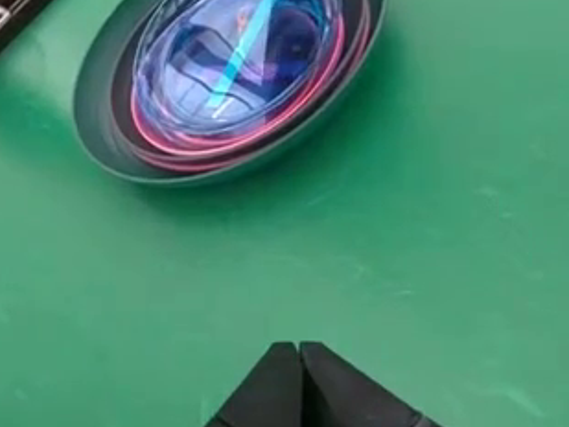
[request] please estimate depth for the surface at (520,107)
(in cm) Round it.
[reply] Estimated at 37 cm.
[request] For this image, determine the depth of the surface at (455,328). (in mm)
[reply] Approximately 309 mm.
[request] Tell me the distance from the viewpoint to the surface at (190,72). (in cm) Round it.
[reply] It's roughly 44 cm from the lens.
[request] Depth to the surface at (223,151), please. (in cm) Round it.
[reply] Depth: 38 cm.
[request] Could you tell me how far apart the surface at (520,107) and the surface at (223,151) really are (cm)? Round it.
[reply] I'd say 18 cm.
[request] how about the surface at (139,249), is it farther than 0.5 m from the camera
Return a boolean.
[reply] false
